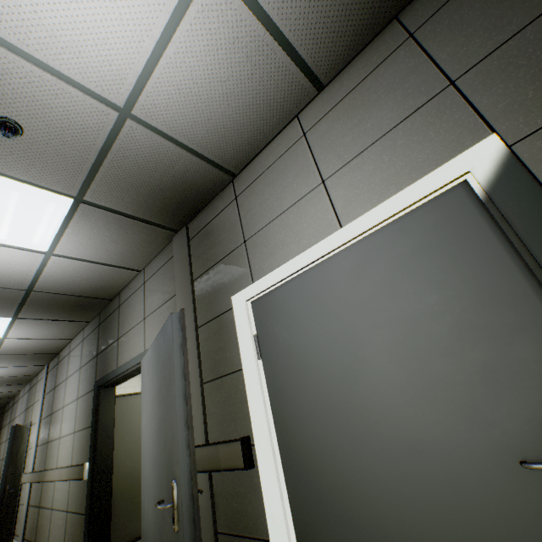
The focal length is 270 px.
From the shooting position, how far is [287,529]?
1514 mm

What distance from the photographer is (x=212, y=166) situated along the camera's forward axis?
238 centimetres

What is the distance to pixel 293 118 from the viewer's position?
2.15 metres

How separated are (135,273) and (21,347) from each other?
351 cm

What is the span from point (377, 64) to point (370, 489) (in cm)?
239

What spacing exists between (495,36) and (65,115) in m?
2.48

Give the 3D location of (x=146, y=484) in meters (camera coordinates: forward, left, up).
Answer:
(2.23, 1.02, -1.76)

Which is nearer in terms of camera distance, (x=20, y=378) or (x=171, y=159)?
(x=171, y=159)

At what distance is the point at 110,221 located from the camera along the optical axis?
2.71m

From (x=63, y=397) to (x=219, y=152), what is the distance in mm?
5482

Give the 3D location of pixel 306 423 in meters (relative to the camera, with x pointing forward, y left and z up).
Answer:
(1.57, -0.20, -0.88)

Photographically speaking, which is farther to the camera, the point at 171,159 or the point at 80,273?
the point at 80,273

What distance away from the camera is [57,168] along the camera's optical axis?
2.10m

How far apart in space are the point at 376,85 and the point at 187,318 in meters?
2.37

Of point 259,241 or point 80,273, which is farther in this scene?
point 80,273

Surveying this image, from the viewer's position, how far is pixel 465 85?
1.35 meters

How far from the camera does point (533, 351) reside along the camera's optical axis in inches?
39.4

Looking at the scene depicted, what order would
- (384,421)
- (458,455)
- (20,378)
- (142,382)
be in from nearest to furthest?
(458,455) → (384,421) → (142,382) → (20,378)

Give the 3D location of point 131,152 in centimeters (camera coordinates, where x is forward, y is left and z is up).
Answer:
(211, 108, 92)

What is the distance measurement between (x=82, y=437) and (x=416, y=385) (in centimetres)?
478

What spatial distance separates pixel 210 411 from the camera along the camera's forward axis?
2170 mm

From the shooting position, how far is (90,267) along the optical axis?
3320 millimetres

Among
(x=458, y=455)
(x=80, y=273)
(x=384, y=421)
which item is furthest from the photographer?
(x=80, y=273)
